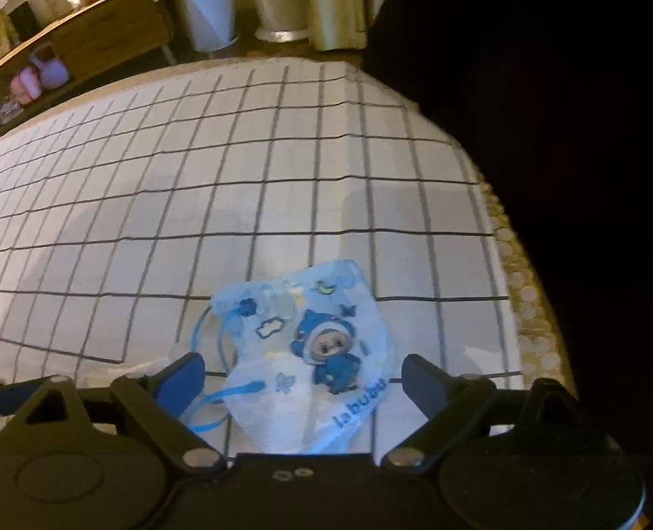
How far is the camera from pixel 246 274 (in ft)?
0.68

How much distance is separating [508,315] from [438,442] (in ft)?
0.49

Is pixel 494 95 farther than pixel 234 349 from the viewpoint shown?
Yes

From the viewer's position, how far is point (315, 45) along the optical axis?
1.21 metres

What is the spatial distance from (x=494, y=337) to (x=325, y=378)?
0.322ft

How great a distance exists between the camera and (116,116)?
321mm

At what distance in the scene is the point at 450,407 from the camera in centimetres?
7.5

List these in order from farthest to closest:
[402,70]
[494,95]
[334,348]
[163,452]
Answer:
[402,70] → [494,95] → [334,348] → [163,452]

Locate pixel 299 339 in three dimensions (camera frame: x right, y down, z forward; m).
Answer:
(-0.014, 0.038, 0.174)

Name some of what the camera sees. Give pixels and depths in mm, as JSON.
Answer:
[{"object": "wooden sideboard", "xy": [112, 39], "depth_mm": 1058}, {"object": "face mask", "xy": [308, 356], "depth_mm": 170}, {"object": "white tablecloth", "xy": [173, 193], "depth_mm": 246}, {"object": "potted plant", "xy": [208, 7], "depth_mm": 1130}]

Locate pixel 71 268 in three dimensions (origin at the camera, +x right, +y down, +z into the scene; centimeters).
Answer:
(-19.8, 0.1, 21.8)

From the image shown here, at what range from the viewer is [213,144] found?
0.888 feet

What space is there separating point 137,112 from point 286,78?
169 millimetres

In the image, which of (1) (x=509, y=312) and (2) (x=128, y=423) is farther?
(1) (x=509, y=312)

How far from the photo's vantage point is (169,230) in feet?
0.75

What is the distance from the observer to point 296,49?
127.8 cm

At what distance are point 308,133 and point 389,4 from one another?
0.30 metres

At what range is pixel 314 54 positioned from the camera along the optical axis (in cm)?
124.6
